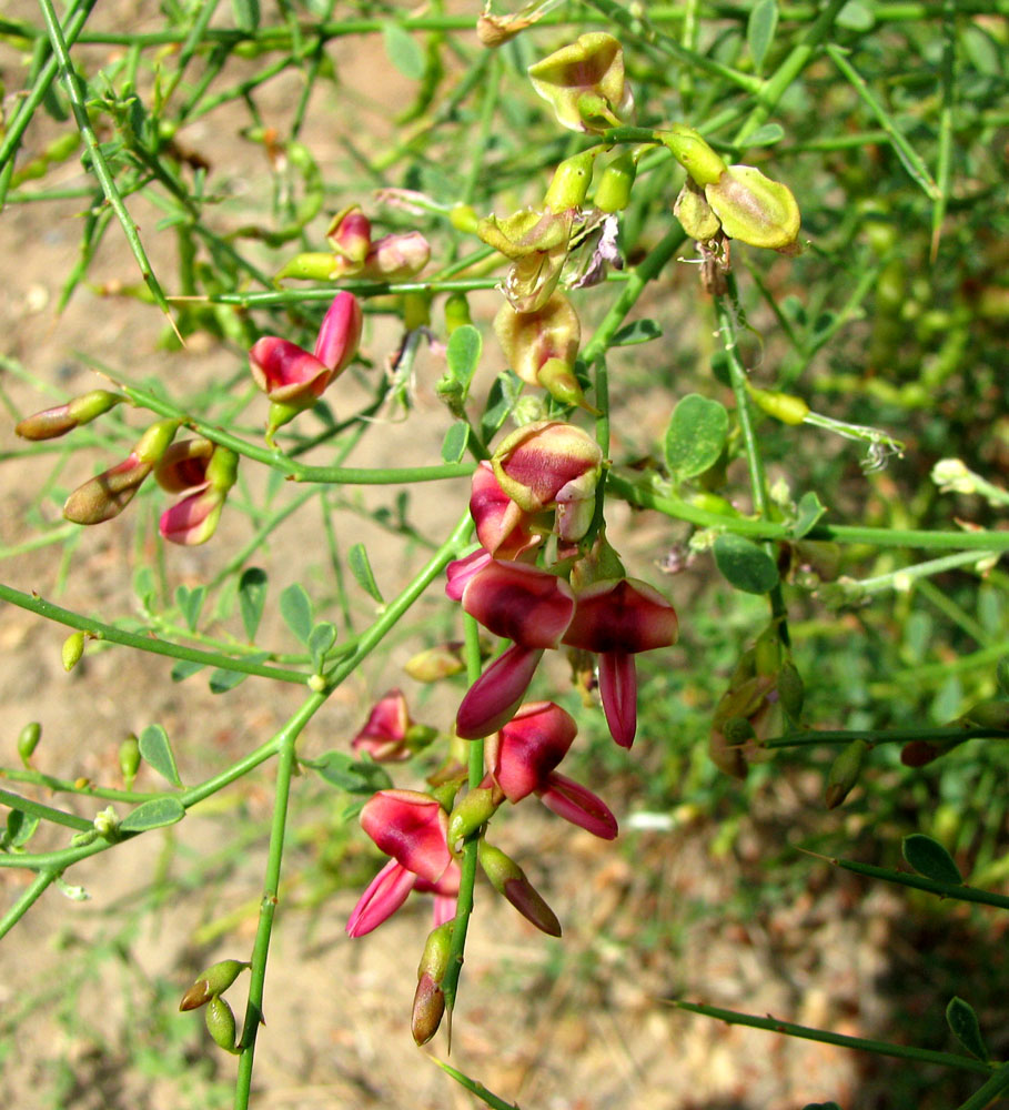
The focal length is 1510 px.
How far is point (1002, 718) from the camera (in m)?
0.195
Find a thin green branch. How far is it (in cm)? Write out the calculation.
Pixel: (837, 1037)
Opposite edges: (673, 1003), (990, 1070)
Apparent size = sqrt((990 - 673)^2 + (1070 - 1003)^2) = 324 px
Real size ≈ 4.0 cm
Depth = focal length * real size / apparent size = 1510 * 4.0 / 324 = 18.6 cm
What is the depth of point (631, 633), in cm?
18.2
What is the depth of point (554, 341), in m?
0.191
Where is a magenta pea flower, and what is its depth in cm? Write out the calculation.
Pixel: (621, 641)
Opposite edges: (621, 578), (621, 745)
Apparent size = 745 - 578 = 167 px
Real size ≈ 2.0 cm
Depth = focal length * real size / apparent size = 1510 * 2.0 / 167 = 18.1 cm
